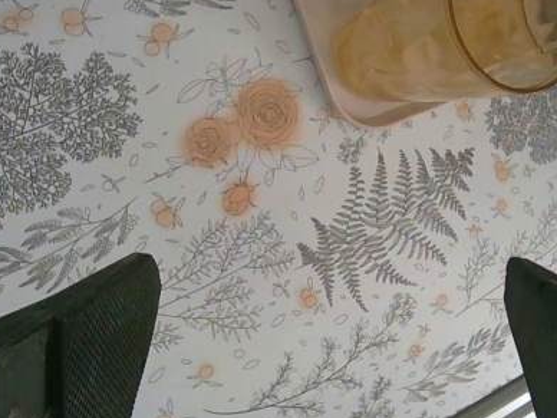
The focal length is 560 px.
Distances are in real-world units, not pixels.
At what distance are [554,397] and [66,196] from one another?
27.3 centimetres

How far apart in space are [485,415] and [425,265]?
13.7cm

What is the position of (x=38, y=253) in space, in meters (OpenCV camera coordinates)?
(-0.129, 0.024, 0.315)

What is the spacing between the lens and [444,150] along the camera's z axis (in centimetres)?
40.3

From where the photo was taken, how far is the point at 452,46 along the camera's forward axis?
9.31 inches

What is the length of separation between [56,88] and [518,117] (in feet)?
1.08

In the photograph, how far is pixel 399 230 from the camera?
0.39m

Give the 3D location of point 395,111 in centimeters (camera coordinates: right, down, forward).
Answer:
(8.1, -6.7, 38.0)

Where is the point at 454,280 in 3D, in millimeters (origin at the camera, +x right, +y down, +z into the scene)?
(132, 54, 413)

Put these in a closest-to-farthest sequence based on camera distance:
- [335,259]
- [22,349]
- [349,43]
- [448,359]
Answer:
[22,349]
[349,43]
[335,259]
[448,359]

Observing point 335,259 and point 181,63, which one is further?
point 335,259

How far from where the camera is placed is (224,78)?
1.130 feet

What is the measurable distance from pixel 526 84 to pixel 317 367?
0.736 ft

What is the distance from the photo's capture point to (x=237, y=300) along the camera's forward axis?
0.36 meters

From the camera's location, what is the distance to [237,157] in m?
0.35

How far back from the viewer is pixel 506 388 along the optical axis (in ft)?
1.44

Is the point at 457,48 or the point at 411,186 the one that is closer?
the point at 457,48

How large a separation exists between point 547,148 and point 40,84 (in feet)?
1.21

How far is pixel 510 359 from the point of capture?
0.44 meters

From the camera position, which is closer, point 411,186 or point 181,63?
point 181,63

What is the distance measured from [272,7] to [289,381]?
9.46 inches

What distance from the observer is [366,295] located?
388 mm

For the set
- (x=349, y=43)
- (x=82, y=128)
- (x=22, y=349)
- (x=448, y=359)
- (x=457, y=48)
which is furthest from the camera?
(x=448, y=359)
